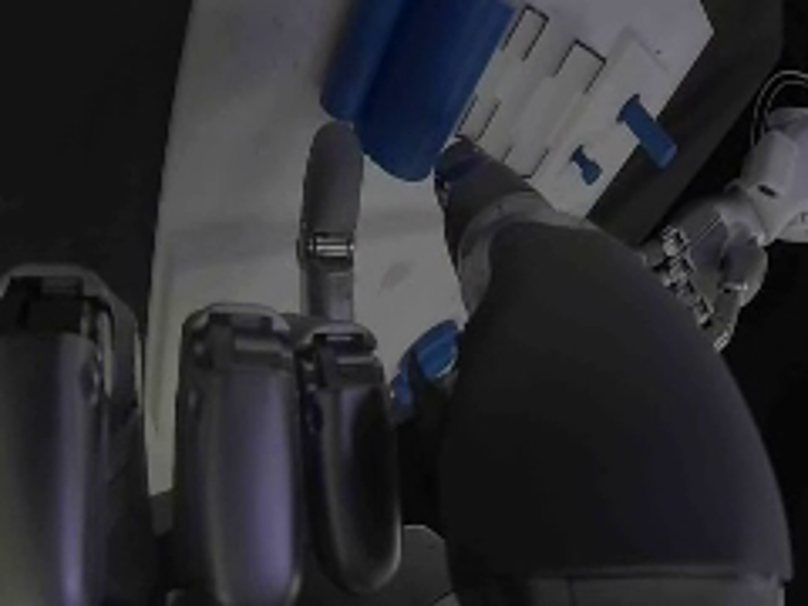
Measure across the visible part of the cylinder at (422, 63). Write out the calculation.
True size ≈ 4.1 cm
Endpoints: (345, 23), (474, 90)
Apparent size = √((474 - 345)² + (90 - 23)²) = 145 px
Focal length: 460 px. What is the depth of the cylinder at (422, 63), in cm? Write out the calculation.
Depth = focal length · true size / apparent size = 460 · 4.1 / 145 = 13.0 cm
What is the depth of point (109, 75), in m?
0.10
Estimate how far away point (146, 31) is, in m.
0.10
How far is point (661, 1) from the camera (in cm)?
21.9
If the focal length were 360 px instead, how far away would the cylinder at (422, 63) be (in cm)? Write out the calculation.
Depth = focal length · true size / apparent size = 360 · 4.1 / 145 = 10.2 cm
